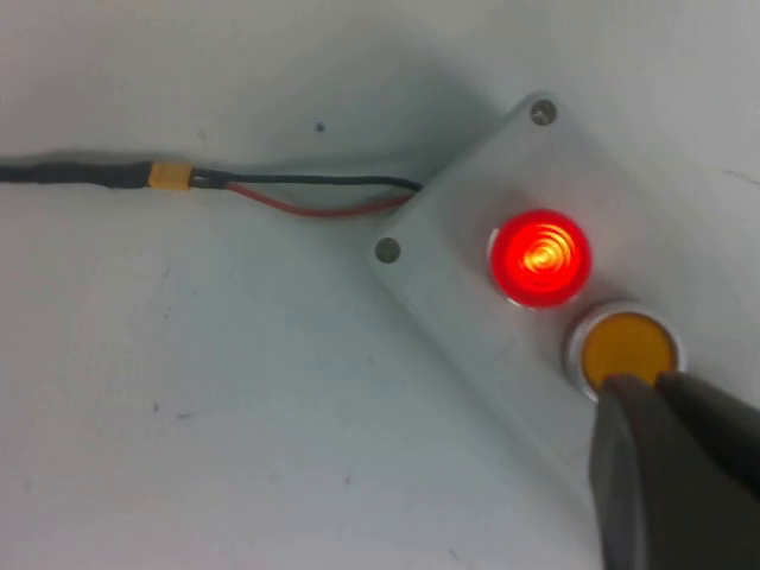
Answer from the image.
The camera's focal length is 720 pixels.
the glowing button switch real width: 3 centimeters
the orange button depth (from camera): 20 centimeters
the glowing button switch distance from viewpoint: 19 centimeters
